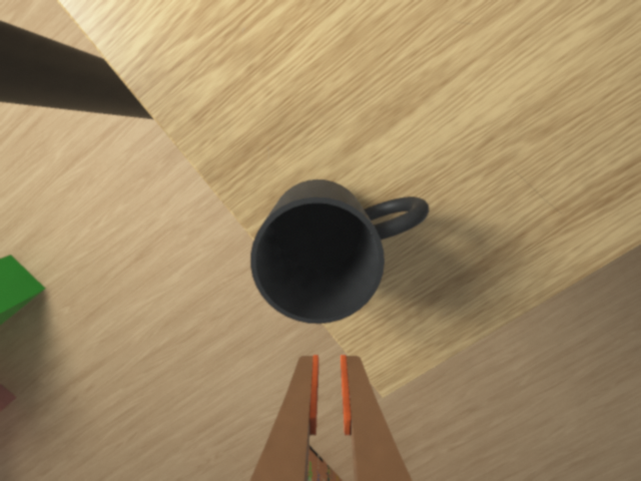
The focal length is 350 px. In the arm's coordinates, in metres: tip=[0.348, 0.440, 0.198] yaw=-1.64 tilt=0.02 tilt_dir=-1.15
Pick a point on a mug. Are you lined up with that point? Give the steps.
Mug: pixel (326, 250)
Going straight down, the gripper lands at: (324, 230)
Gap right in the picture ~ 0.001 m
Gap up in the picture ~ -0.016 m
Picture right, in the arm's axes = (cos(yaw), sin(yaw)) = (cos(-1.64), sin(-1.64)) = (-0.069, -0.998)
Picture up, in the arm's axes = (-sin(yaw), cos(yaw)) = (0.998, -0.069)
Move = gap right * picture right + gap up * picture up = 0.001 * (-0.069, -0.998) + (-0.016) * (0.998, -0.069) = (-0.016, 0.000) m
New position = tip + move = (0.348, 0.440) + (-0.016, 0.000) = (0.332, 0.440) m
Length of the move = sqrt((-0.016)**2 + 0.000**2) = 0.016 m
Lined up (within 0.02 m)? 0.016 < 0.02, so yes
